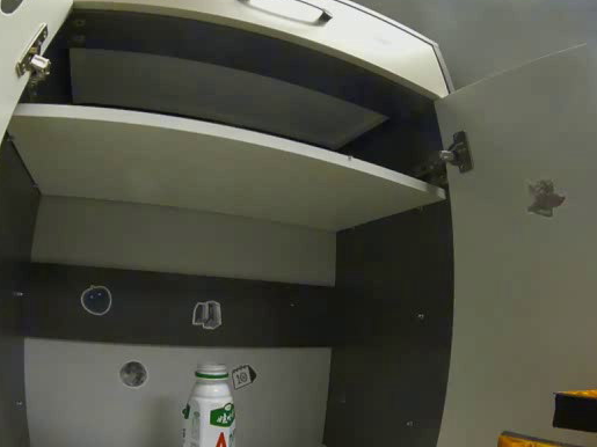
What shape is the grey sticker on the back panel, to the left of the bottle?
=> The grey sticker is round.
In this picture, how far from the camera is the point at (82, 44)? Use a full sentence.
=> Seen from the camera, the point at (82, 44) lies at a depth of 369 millimeters.
Find the depth of the point at (416, 126). Use a full sentence.
=> In camera coordinates, the point at (416, 126) has a depth of 521 millimeters.
What is the distance between the camera and the cabinet @ (206, 173)? Use a full sentence.
=> The distance from the camera to the cabinet @ (206, 173) comes out to 427 millimeters.
I wonder if the point at (231, 20) is further away from the camera than the point at (30, 61).
=> yep
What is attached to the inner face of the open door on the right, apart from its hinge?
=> a small sticker
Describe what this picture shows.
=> An open cabinet with dark side panels and light doors, seen from below, has a white bottle with green lettering inside and several stickers on its surfaces.
